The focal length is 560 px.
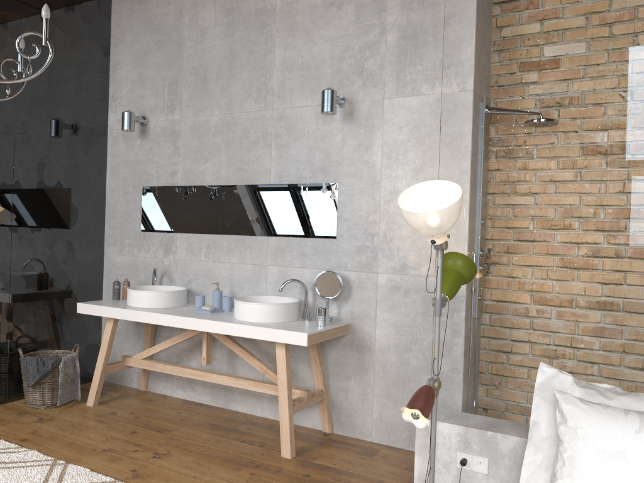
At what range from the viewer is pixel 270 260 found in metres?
4.03

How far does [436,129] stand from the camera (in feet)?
11.3

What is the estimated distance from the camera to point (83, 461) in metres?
3.17

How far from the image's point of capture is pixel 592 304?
2.45 m

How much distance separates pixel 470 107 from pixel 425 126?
0.77 m

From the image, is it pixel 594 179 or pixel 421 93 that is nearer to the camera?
pixel 594 179

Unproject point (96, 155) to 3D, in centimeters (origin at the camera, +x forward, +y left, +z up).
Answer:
(478, 193, 74)

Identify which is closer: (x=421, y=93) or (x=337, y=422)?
(x=421, y=93)

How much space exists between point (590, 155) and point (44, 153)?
12.7 ft

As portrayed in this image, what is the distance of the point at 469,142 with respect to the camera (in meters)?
2.71

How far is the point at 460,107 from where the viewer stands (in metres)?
2.74

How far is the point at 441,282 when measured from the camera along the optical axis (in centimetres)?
241

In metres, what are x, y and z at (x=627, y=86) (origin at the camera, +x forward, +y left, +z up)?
(2.39, -1.31, 0.66)

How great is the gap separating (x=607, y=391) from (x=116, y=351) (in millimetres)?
3914

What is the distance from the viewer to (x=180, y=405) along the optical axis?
14.0 ft

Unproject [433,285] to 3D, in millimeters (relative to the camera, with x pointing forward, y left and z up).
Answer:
(3447, -686, -274)

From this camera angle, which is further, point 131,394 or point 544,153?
point 131,394

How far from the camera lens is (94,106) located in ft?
15.6

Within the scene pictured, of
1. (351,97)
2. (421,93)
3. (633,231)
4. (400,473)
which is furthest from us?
(351,97)

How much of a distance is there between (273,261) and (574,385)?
7.51 feet

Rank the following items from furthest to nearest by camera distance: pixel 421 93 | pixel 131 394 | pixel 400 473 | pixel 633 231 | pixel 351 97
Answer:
pixel 131 394 > pixel 351 97 > pixel 421 93 > pixel 400 473 > pixel 633 231

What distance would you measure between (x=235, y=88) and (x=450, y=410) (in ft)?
9.12

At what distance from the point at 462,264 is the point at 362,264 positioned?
1.22 m
